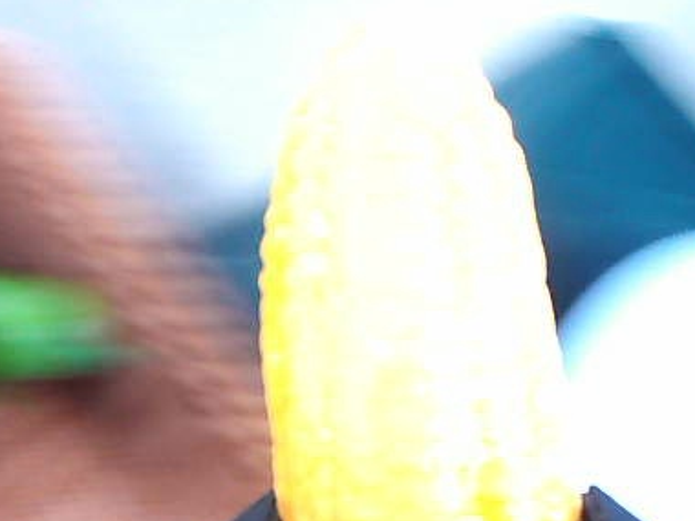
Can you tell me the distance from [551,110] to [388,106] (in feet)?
1.01

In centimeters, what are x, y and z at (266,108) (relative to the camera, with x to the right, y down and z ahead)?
(-3.5, -6.7, 37.8)

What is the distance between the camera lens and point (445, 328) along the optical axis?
9.8 cm

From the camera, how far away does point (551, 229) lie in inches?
14.56

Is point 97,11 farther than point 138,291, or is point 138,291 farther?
point 97,11

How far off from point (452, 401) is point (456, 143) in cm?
3.5

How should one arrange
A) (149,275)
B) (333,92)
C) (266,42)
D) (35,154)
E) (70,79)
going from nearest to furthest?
1. (333,92)
2. (149,275)
3. (35,154)
4. (70,79)
5. (266,42)

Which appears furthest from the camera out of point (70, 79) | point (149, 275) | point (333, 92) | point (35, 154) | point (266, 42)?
point (266, 42)

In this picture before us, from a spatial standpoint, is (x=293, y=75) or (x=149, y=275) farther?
(x=293, y=75)

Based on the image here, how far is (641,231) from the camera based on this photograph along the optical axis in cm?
37.7

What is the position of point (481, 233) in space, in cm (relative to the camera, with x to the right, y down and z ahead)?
(1.7, -0.4, 10.5)

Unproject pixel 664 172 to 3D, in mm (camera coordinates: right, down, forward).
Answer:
(155, -43, 396)

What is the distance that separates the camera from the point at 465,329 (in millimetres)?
99

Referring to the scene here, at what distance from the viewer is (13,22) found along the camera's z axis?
0.37 meters

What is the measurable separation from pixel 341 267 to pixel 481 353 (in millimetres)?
20

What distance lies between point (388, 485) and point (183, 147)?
0.29 meters

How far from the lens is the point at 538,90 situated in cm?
40.6

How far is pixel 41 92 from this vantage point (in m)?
0.29

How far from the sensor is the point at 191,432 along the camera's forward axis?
277 millimetres

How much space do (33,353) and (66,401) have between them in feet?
0.10

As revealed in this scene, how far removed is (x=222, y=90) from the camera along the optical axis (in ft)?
1.24

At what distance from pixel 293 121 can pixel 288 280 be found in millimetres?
25

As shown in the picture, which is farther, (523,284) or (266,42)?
(266,42)
